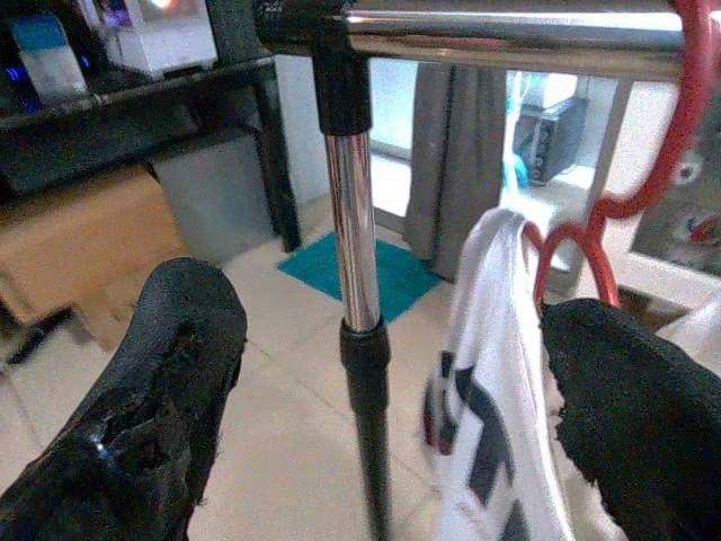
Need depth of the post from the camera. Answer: It's roughly 24.3 centimeters from the lens.
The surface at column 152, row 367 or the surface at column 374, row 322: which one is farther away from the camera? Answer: The surface at column 374, row 322.
